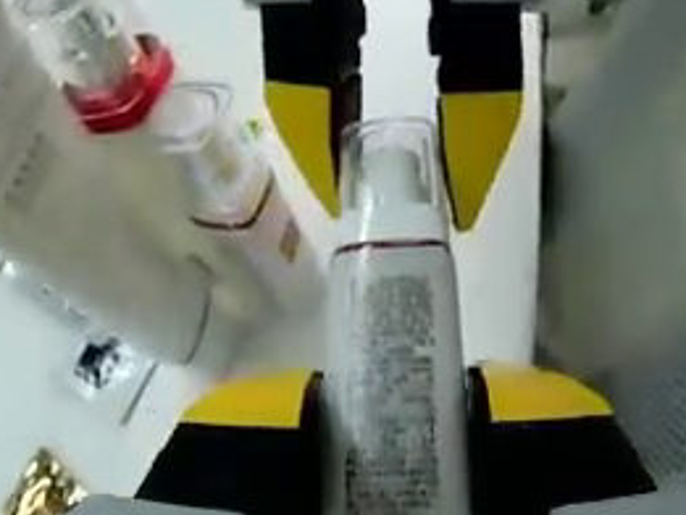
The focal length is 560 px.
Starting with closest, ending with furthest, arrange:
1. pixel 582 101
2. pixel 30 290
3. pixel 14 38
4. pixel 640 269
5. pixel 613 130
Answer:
1. pixel 14 38
2. pixel 640 269
3. pixel 613 130
4. pixel 582 101
5. pixel 30 290

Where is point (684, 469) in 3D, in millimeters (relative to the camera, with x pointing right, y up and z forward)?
(115, -81, 159)

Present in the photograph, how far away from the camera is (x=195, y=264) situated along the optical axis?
21.3 cm

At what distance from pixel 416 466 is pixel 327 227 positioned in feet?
0.613

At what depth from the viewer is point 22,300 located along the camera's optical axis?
29.1 centimetres

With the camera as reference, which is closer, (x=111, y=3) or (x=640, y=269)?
(x=111, y=3)

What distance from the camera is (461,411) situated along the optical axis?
10.6 centimetres

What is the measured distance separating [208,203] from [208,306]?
0.065 meters

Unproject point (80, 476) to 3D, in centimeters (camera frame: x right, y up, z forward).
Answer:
(-12.4, -11.1, 23.2)

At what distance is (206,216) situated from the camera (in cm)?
18.5

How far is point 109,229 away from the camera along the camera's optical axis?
165mm

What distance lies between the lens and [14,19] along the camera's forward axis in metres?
0.124

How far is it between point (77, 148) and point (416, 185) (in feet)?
0.327

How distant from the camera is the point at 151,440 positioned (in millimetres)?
237

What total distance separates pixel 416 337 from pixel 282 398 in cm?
3.0

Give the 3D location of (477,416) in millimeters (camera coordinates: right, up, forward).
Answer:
(25, -32, 103)

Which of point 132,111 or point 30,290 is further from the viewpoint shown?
point 30,290

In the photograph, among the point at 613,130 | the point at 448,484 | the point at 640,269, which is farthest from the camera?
the point at 613,130

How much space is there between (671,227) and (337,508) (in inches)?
6.58

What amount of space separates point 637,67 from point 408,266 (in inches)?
6.47

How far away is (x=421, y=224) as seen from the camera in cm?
12.6

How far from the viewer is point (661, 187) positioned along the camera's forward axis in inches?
7.76
